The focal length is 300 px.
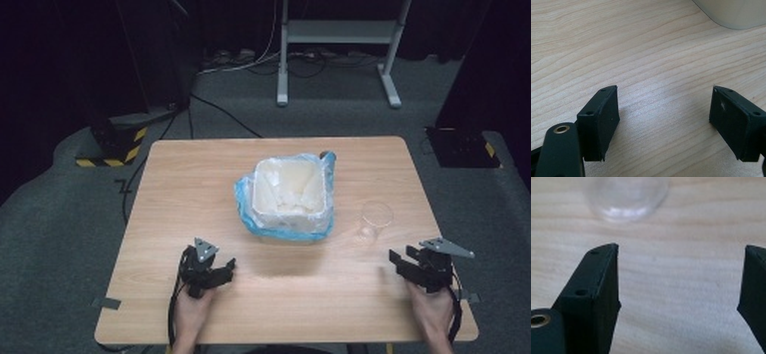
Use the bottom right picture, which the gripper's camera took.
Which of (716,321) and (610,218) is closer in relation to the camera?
(716,321)

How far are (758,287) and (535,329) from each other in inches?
2.39

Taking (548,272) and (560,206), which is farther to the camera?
(560,206)

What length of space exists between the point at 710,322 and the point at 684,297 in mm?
16

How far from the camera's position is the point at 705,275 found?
0.145 m

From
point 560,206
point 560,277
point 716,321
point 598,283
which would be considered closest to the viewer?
point 598,283

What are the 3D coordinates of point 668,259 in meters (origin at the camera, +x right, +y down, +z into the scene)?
(0.010, -0.003, 0.152)

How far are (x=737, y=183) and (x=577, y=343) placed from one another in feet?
0.449

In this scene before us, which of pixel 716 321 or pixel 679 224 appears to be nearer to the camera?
pixel 716 321

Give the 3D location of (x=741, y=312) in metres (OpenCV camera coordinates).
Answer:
(0.034, 0.017, 0.112)

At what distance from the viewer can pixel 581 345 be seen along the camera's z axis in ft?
0.247

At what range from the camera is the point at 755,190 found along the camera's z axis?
0.554 ft

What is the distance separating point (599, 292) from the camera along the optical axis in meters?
0.076

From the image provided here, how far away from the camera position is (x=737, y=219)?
0.159m

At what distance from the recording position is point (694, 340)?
0.130m

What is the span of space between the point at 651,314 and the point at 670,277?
2.0 centimetres

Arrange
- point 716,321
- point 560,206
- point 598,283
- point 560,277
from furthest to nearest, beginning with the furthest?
point 560,206, point 560,277, point 716,321, point 598,283

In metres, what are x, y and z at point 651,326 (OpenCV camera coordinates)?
(0.001, 0.027, 0.135)

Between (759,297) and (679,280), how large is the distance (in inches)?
2.36

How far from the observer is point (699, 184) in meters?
0.176

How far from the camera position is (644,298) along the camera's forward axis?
142 mm

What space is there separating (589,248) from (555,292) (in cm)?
2.8

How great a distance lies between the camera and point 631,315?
0.139 meters
